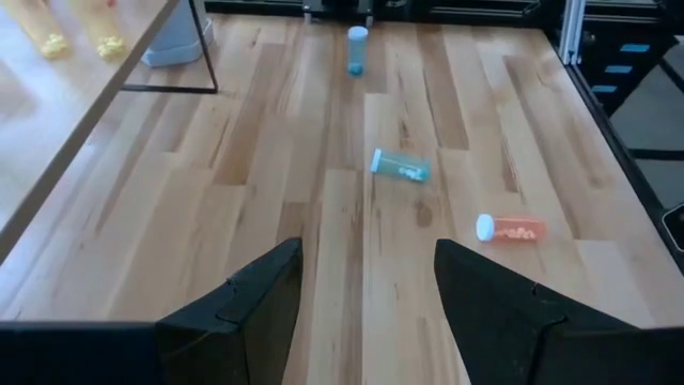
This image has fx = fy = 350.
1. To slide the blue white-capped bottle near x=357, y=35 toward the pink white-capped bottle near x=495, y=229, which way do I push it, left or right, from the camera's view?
right
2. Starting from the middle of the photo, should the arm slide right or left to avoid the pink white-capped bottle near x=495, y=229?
left
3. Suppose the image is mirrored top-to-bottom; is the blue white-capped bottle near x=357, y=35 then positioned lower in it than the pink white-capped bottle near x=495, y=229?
yes
